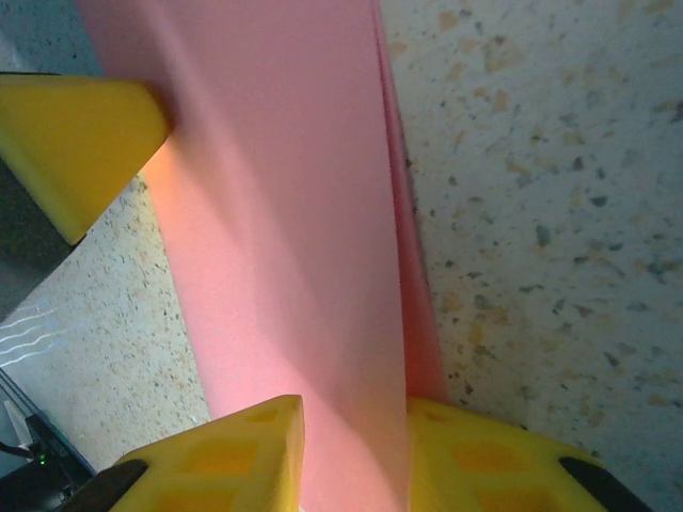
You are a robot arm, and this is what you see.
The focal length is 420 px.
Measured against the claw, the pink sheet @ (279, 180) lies left.
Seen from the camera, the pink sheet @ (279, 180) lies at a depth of 97 mm.
